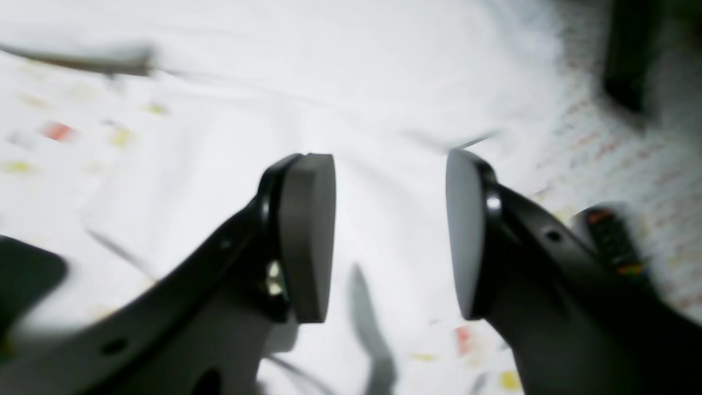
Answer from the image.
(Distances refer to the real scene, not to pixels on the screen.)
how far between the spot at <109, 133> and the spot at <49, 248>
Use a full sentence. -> The spot at <49, 248> lies at a distance from the spot at <109, 133> of about 0.060 m.
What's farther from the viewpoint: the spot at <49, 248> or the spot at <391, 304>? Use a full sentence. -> Depth comparison of the spot at <49, 248> and the spot at <391, 304>: the farther is the spot at <391, 304>.
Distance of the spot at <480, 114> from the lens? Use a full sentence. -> The spot at <480, 114> has a depth from the camera of 0.308 m.
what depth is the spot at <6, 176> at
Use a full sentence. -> The spot at <6, 176> has a depth from the camera of 0.173 m.
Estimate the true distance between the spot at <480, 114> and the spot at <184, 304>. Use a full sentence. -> The real-world distance between the spot at <480, 114> and the spot at <184, 304> is approximately 0.287 m.
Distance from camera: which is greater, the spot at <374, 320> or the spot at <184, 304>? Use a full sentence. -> Between the spot at <374, 320> and the spot at <184, 304>, the one lying at greater depth is the spot at <374, 320>.
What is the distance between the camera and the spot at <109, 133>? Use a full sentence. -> Measured from the camera, the spot at <109, 133> is 0.199 m away.
